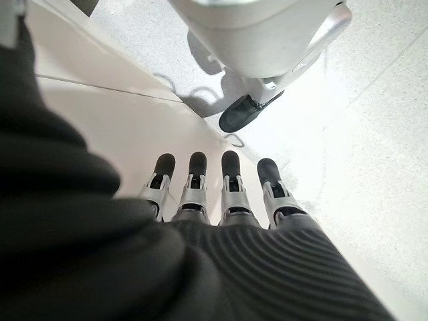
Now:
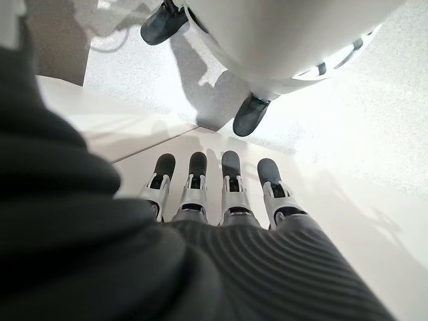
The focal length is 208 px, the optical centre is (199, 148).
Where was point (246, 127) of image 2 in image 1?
[233, 123]
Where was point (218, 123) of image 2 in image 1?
[207, 108]
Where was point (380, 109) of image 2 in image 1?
[366, 159]
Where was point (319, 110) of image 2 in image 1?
[307, 137]
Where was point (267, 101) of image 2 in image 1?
[260, 105]
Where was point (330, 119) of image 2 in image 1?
[314, 149]
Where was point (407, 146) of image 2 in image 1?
[376, 206]
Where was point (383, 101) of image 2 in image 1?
[373, 154]
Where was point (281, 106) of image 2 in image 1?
[273, 117]
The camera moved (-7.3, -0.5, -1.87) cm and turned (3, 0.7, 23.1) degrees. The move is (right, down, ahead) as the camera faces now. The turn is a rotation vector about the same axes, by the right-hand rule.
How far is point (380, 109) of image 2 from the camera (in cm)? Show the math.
In image 1: (366, 159)
Lens distortion: too large to triangulate
Depth: about 51.7 cm
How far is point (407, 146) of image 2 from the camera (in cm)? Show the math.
In image 1: (376, 206)
Lens distortion: too large to triangulate
Depth: about 52.2 cm
